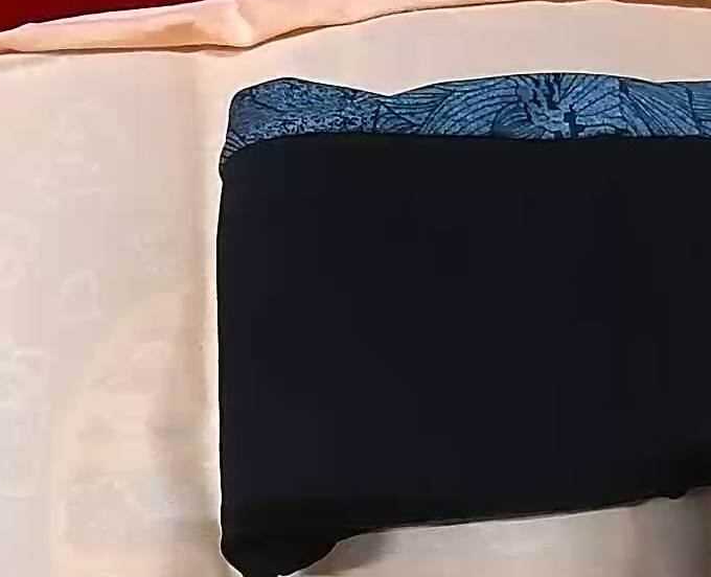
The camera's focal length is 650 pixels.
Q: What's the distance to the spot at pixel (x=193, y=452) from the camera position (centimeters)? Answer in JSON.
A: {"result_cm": 28.0}
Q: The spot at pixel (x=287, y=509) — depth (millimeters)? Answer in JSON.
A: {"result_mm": 252}
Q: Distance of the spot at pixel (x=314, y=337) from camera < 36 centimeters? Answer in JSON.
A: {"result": true}
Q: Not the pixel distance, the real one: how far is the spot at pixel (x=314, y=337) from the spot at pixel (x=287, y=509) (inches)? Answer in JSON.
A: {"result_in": 3.0}
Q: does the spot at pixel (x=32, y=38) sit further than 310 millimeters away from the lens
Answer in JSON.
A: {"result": true}
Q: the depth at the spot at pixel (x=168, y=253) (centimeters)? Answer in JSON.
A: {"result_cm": 32.8}
